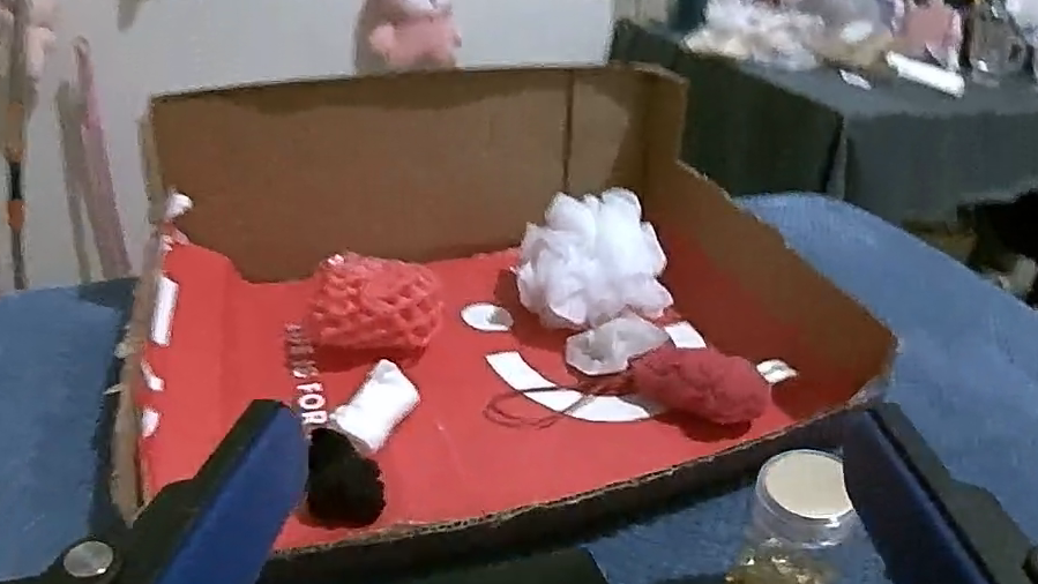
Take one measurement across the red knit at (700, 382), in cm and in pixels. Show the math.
Physical size: about 7.7 cm
Edges: (634, 361), (769, 404)
Apparent size = sqrt((769 - 634)^2 + (404 - 361)^2) = 142 px
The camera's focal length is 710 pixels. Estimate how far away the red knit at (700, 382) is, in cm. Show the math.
Depth = focal length * physical size / apparent size = 710 * 7.7 / 142 = 38.5 cm
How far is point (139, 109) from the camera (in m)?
1.135
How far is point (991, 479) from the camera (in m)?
0.325
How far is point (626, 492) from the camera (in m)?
0.276
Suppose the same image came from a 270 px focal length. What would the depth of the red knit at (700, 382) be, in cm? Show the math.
Depth = focal length * physical size / apparent size = 270 * 7.7 / 142 = 14.6 cm
